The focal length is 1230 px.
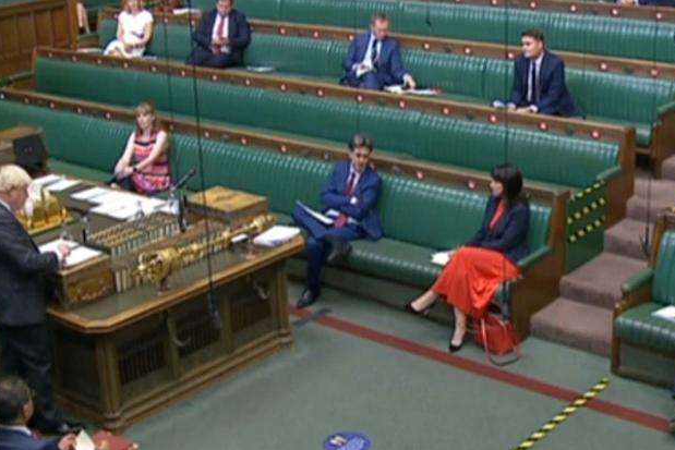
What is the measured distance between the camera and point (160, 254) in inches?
259

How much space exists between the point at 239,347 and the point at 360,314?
1010 millimetres

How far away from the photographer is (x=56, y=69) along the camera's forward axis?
1149 centimetres

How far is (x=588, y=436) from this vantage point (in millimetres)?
6244

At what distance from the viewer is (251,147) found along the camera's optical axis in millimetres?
8895

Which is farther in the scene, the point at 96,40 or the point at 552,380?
the point at 96,40

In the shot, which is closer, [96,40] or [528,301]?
[528,301]

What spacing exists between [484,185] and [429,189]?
0.39 m

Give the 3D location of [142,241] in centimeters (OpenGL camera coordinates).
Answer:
(-108, -9, -674)

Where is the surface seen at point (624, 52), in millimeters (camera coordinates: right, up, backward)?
(2261, 1360, -9850)

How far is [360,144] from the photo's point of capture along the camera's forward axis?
7.93 metres

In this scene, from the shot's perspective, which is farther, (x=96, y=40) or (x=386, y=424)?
(x=96, y=40)

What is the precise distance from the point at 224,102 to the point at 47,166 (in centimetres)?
163

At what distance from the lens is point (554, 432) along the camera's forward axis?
6291 mm

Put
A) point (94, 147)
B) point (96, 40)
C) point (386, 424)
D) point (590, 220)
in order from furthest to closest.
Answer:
point (96, 40)
point (94, 147)
point (590, 220)
point (386, 424)

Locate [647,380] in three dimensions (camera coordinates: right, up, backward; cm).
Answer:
(168, -85, -676)

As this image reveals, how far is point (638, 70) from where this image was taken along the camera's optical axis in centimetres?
884

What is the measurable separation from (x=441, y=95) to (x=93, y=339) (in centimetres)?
426

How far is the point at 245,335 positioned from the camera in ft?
23.5

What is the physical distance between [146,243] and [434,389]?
5.86 feet

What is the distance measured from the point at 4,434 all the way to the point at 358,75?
584 centimetres

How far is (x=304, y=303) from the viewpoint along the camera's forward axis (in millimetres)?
7966

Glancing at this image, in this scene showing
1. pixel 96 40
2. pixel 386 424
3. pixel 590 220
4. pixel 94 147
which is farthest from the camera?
pixel 96 40
